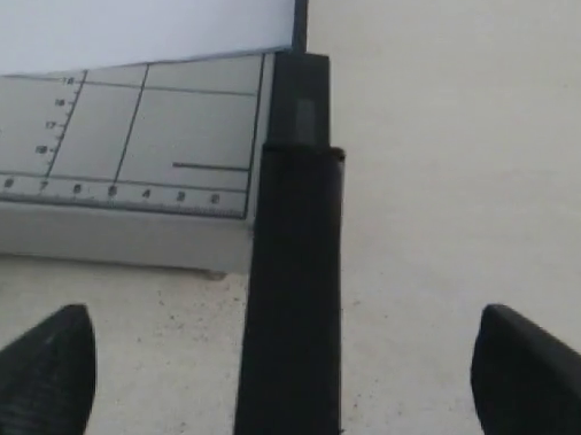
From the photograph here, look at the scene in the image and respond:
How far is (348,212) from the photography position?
0.21 meters

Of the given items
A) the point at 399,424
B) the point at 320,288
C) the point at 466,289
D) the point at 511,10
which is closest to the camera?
the point at 320,288

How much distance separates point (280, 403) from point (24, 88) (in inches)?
5.68

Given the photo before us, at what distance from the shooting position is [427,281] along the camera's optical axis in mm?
196

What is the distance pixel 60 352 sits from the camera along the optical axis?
0.09 m

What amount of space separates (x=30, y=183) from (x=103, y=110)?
0.03 meters

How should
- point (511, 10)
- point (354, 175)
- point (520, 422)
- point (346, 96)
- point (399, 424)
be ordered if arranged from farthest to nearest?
1. point (511, 10)
2. point (346, 96)
3. point (354, 175)
4. point (399, 424)
5. point (520, 422)

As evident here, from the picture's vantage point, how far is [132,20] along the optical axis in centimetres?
20.8

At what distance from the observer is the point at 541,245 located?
0.676 ft

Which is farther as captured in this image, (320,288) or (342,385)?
(342,385)

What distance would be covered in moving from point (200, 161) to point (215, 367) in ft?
0.21

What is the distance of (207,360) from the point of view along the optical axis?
0.18 metres

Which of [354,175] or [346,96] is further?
[346,96]

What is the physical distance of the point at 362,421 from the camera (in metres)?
0.17

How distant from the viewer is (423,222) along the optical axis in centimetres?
20.9

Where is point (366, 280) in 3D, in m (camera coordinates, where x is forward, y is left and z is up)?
(0.196, -0.026, -0.022)

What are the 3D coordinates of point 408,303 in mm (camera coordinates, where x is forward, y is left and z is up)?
(192, -40, -29)

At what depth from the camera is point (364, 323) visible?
0.19 metres

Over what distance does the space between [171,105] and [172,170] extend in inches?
1.08

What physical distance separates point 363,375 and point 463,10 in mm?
190

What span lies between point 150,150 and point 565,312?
0.15 m

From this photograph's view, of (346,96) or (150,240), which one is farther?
(346,96)

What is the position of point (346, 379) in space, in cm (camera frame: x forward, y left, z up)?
(17.8, -1.7, -5.0)
